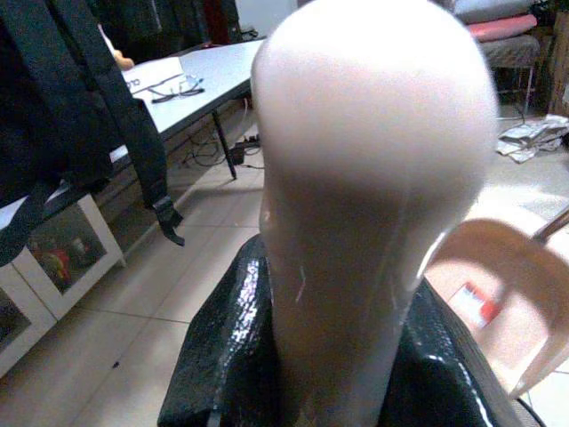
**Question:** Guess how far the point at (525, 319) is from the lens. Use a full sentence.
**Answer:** The camera sees the point at (525, 319) at a depth of 542mm.

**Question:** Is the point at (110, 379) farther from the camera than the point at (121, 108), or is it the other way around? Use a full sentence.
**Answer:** From the camera's viewpoint, the farther of the point at (110, 379) and the point at (121, 108) is the point at (110, 379).

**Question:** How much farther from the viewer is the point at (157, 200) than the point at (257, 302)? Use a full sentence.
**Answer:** Seen from the camera, the point at (157, 200) lies further off than the point at (257, 302) by about 457mm.

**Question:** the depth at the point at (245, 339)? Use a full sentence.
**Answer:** The camera sees the point at (245, 339) at a depth of 57mm.

